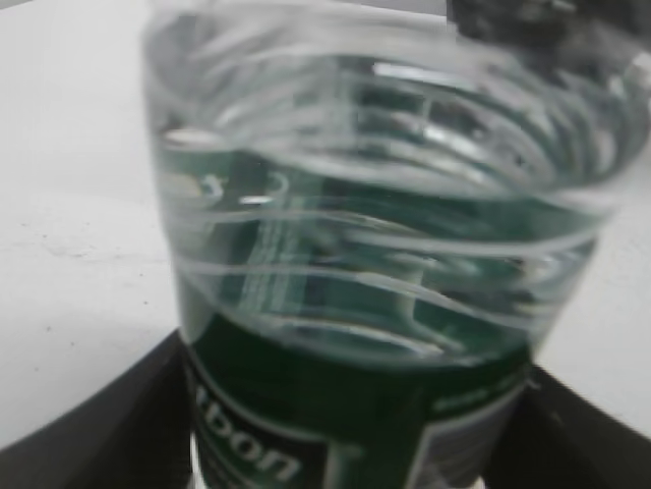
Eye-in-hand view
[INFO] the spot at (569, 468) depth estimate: 6.8cm.
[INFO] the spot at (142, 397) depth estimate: 8.6cm.
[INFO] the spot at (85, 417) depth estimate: 8.0cm.
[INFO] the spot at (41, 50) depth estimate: 36.1cm.
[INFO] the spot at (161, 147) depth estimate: 25.5cm.
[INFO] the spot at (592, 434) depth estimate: 7.4cm.
